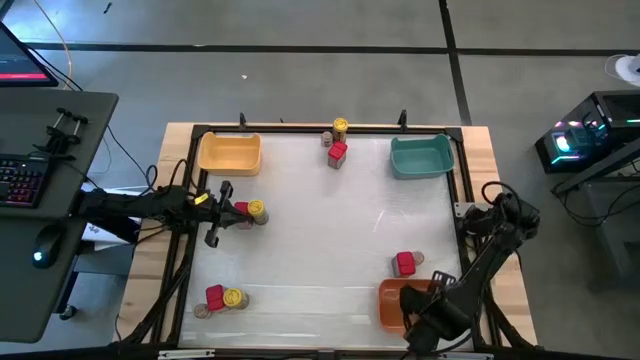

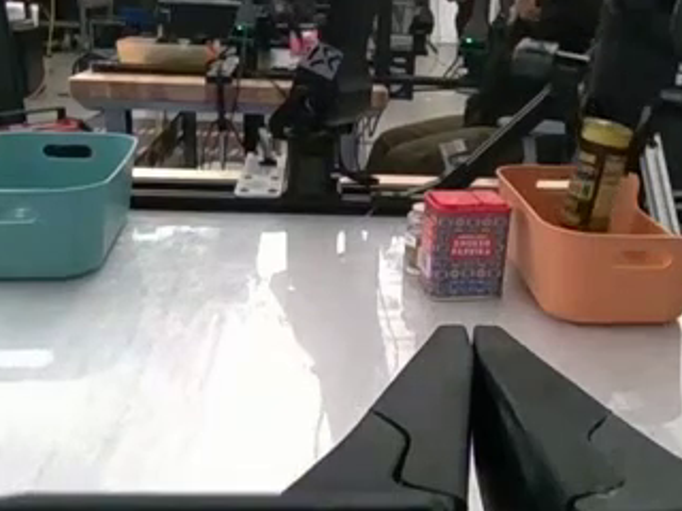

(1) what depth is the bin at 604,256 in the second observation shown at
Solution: 0.493 metres.
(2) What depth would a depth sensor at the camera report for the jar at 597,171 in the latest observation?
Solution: 0.555 metres.
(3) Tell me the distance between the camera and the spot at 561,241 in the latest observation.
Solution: 0.498 metres.
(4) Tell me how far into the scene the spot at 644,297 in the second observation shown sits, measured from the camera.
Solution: 0.511 metres.
